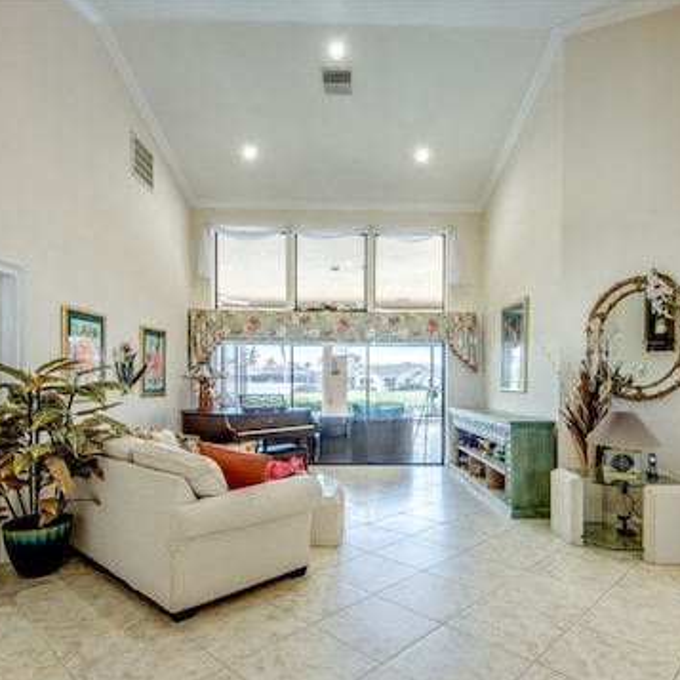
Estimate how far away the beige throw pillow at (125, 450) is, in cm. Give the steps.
Edges: (102, 444), (142, 444)
Real size ≈ 26.4 cm
Size in the image = 142 - 102 = 40 px
Focal length ≈ 440 px
Depth = focal length * real size / size in the image = 440 * 26.4 / 40 = 290.4 cm
